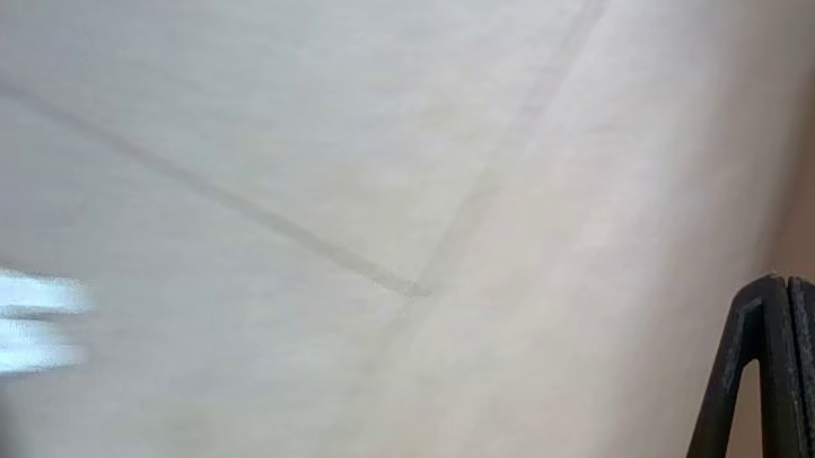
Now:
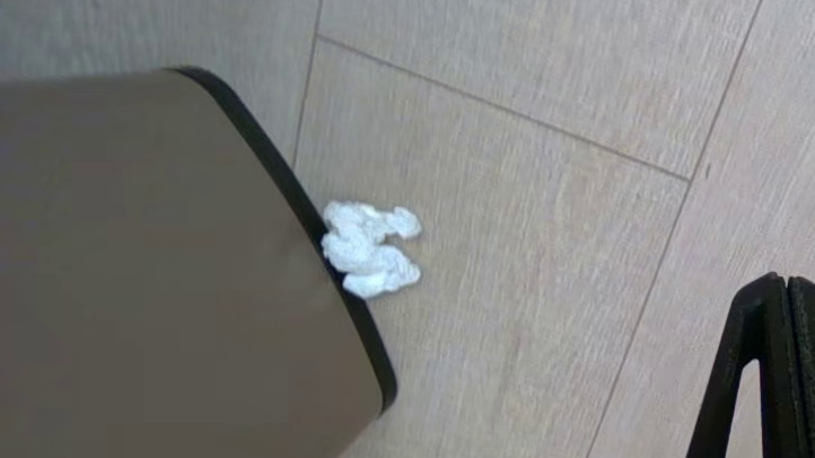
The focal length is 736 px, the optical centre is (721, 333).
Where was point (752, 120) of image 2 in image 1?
[491, 246]
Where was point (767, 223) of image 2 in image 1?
[495, 347]
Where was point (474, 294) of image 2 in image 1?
[139, 384]
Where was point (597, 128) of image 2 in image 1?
[321, 227]
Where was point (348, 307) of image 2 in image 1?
out of view
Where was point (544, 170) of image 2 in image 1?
[251, 262]
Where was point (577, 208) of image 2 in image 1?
[285, 305]
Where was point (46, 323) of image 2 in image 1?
out of view
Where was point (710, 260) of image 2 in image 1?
[430, 375]
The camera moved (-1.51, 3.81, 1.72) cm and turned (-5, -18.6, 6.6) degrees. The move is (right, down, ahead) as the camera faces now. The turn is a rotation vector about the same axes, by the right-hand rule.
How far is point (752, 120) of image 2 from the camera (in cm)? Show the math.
Same point in image 1: (491, 246)
Lens distortion: small
Corrected for the turn = (491, 246) rotated by (5, 18.6, -6.6) degrees = (724, 198)
Disparity in y = 198 − 120 = 78 px
Pixels from centre = 198 − 333 = -135 px
Depth = (focal length × move down − pixels from centre × move ahead) ÷ disparity = (736 × 3.81 − (-135) × 1.72) ÷ 78 = (2804.16 − (-232.2)) ÷ 78 = 3036.36 ÷ 78 = 38.9 cm
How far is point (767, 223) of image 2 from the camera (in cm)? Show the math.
Same point in image 1: (495, 347)
Lens distortion: small
Corrected for the turn = (495, 347) rotated by (5, 18.6, -6.6) degrees = (739, 294)
Disparity in y = 294 − 223 = 71 px
Pixels from centre = 294 − 333 = -39 px
Depth = (focal length × move down − pixels from centre × move ahead) ÷ disparity = (736 × 3.81 − (-39) × 1.72) ÷ 71 = (2804.16 − (-67.08)) ÷ 71 = 2871.24 ÷ 71 = 40.4 cm
